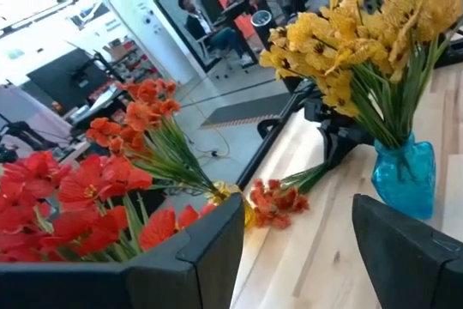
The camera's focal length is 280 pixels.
Give the horizontal offset in the image from the fingertips to the blooms at pixel <276, 202>.
Answer: left 7 mm
how far in front of the tool tip is the blooms at pixel <276, 202>, along the approach
Answer: 359 mm
